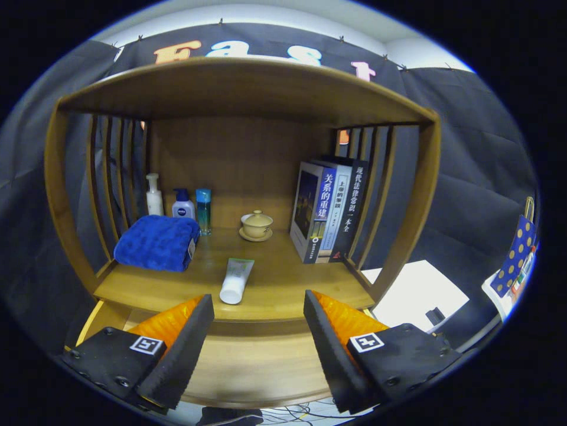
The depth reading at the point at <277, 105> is 0.323 metres.
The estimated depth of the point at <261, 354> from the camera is 0.277 metres.
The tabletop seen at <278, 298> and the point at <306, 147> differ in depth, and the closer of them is the tabletop seen at <278, 298>.
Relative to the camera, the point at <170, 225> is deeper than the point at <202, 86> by 0.223 metres.
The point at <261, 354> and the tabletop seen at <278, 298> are 0.144 metres apart.
